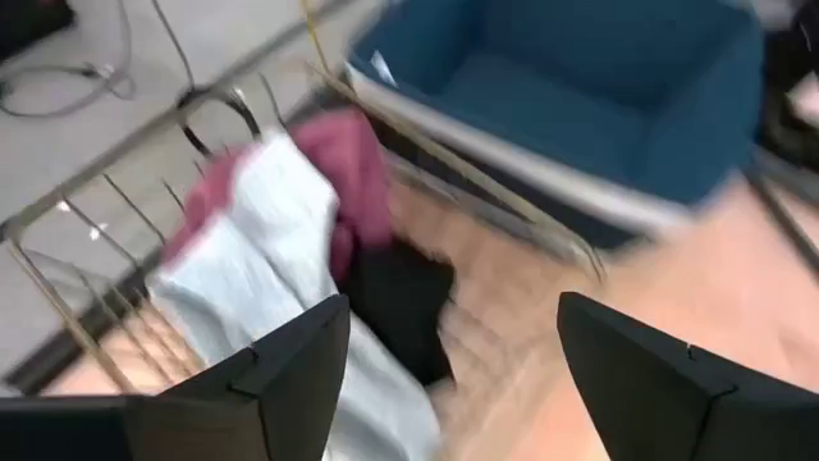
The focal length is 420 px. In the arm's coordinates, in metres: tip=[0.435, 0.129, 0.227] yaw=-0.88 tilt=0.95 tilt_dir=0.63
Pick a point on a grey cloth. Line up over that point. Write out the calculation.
Grey cloth: pixel (275, 258)
Going straight down, the gripper lands at: (409, 422)
Offset right in the picture: about -0.087 m
Offset up in the picture: about 0.088 m
Picture right, in the arm's axes = (cos(yaw), sin(yaw)) = (cos(-0.88), sin(-0.88)) = (0.637, -0.771)
Picture up, in the arm's axes = (-sin(yaw), cos(yaw)) = (0.771, 0.637)
Move = offset right * picture right + offset up * picture up = -0.087 * (0.637, -0.771) + 0.088 * (0.771, 0.637) = (0.012, 0.123) m
Goal = tip + move = (0.435, 0.129) + (0.012, 0.123) = (0.447, 0.252) m
Distance to move = sqrt(0.012^2 + 0.123^2) = 0.124 m
Lined up before the move (within 0.02 m)? 0.124 >= 0.02, so no
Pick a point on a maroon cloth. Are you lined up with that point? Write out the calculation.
Maroon cloth: pixel (352, 159)
Going straight down, the gripper lands at: (409, 422)
Offset right in the picture: about -0.042 m
Offset up in the picture: about 0.154 m
Picture right, in the arm's axes = (cos(yaw), sin(yaw)) = (cos(-0.88), sin(-0.88)) = (0.637, -0.771)
Picture up, in the arm's axes = (-sin(yaw), cos(yaw)) = (0.771, 0.637)
Move = offset right * picture right + offset up * picture up = -0.042 * (0.637, -0.771) + 0.154 * (0.771, 0.637) = (0.092, 0.130) m
Goal = tip + move = (0.435, 0.129) + (0.092, 0.130) = (0.527, 0.259) m
Distance to move = sqrt(0.092^2 + 0.130^2) = 0.159 m
Lined up (within 0.02 m)? 0.159 >= 0.02, so no
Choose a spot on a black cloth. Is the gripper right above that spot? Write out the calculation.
Black cloth: pixel (399, 301)
Going straight down, the gripper lands at: (409, 422)
Offset right in the picture: about -0.008 m
Offset up in the picture: about 0.061 m
Picture right, in the arm's axes = (cos(yaw), sin(yaw)) = (cos(-0.88), sin(-0.88)) = (0.637, -0.771)
Picture up, in the arm's axes = (-sin(yaw), cos(yaw)) = (0.771, 0.637)
Move = offset right * picture right + offset up * picture up = -0.008 * (0.637, -0.771) + 0.061 * (0.771, 0.637) = (0.042, 0.045) m
Goal = tip + move = (0.435, 0.129) + (0.042, 0.045) = (0.477, 0.174) m
Distance to move = sqrt(0.042^2 + 0.045^2) = 0.062 m
Lined up (within 0.02 m)? 0.062 >= 0.02, so no
